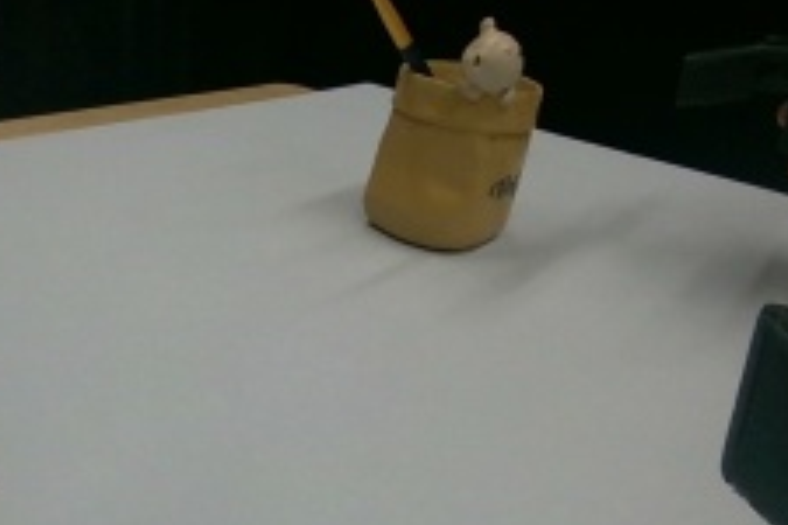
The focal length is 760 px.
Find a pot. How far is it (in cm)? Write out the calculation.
Position in the image: (450, 159)
Edge pixels: (423, 247), (468, 96)
Apparent size = √((468 - 423)² + (247 - 96)²) = 158 px
Real size ≈ 7.4 cm
Depth = focal length × real size / apparent size = 760 × 7.4 / 158 = 35.6 cm
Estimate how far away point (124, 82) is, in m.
1.790
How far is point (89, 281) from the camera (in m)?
0.315
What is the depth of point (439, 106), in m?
0.352
